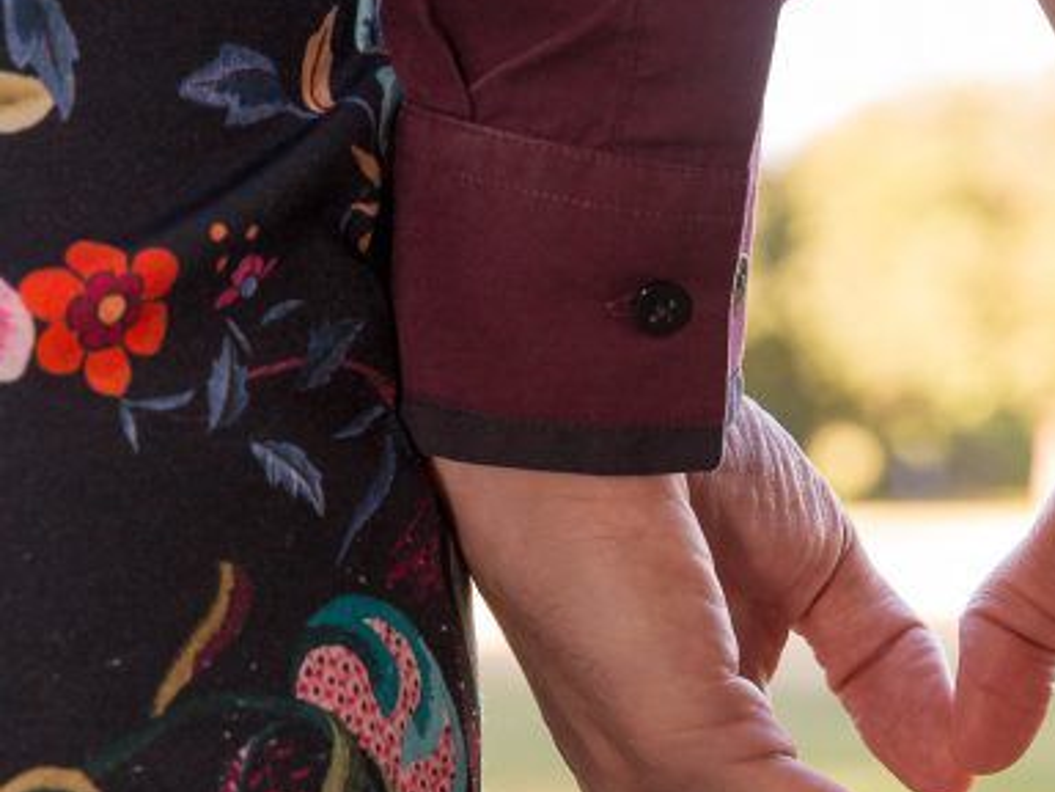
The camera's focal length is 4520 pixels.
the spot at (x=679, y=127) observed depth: 97.1cm
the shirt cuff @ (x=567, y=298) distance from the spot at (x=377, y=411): 4.7cm
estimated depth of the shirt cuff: 96.3cm
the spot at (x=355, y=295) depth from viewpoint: 96.0cm
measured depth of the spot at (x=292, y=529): 92.8cm
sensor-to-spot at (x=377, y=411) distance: 96.3cm
